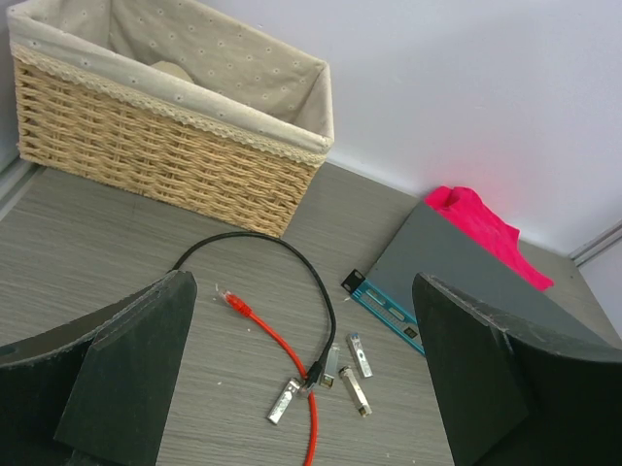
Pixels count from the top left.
**Question:** Horizontal alignment with the metal connector @ (346, 374) requires moving which way, left or right?
**Answer:** right

**Question:** Is the gripper going to be short of the metal connector @ (346, 374) even after moving 20 centimeters in the direction it points?
**Answer:** no

